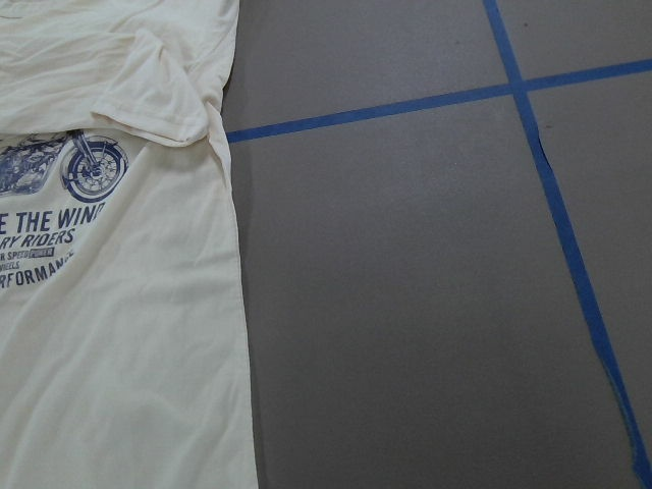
Is the spot at pixel (19, 97) nearer to the camera than the spot at pixel (186, 303), or the other way round? The spot at pixel (186, 303)
Is the spot at pixel (170, 90) nearer to the camera than the spot at pixel (542, 449), or the other way round? The spot at pixel (542, 449)
Is the spot at pixel (220, 229) nearer to the camera than the spot at pixel (539, 362), or the other way round? The spot at pixel (539, 362)
How far off is the spot at pixel (206, 398) from whoever took this picture? No need to be exact. Roughly 291 mm
